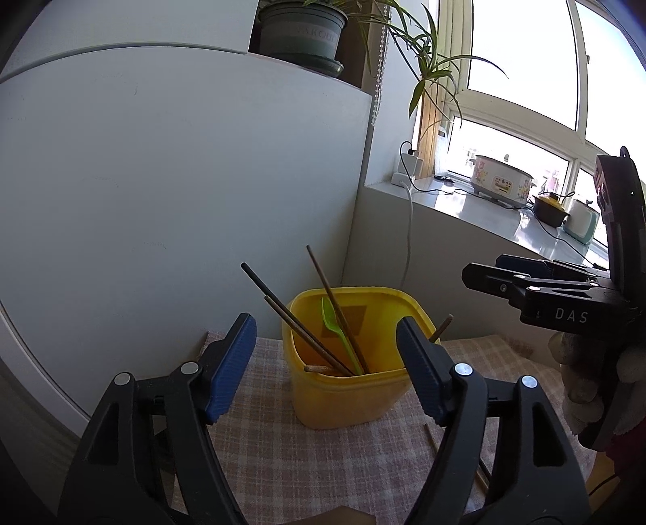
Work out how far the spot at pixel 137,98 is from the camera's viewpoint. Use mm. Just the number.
135
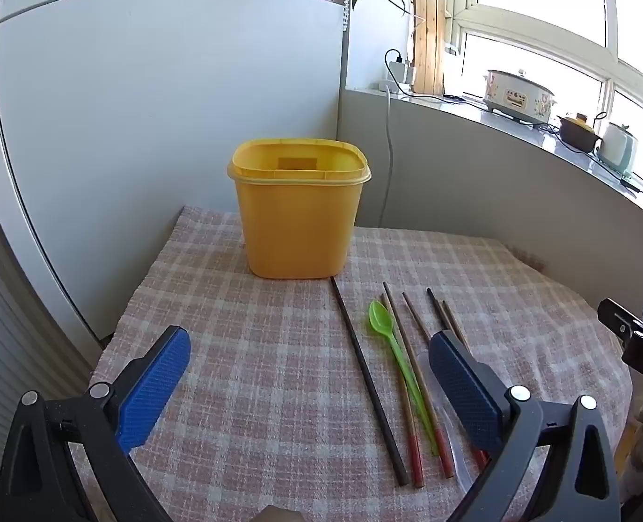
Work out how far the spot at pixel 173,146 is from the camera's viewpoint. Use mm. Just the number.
351
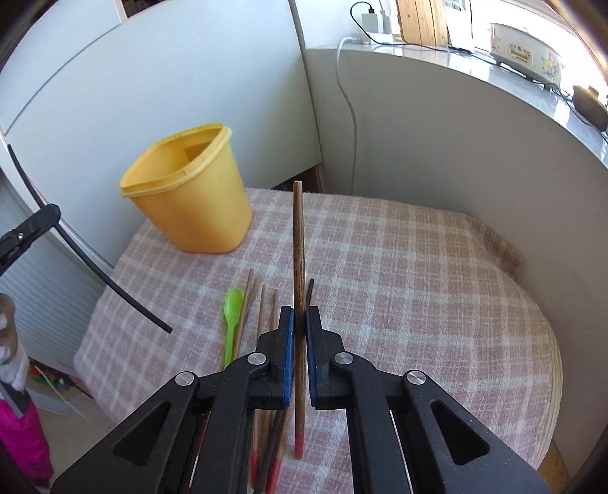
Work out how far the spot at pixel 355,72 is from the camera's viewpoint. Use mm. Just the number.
297
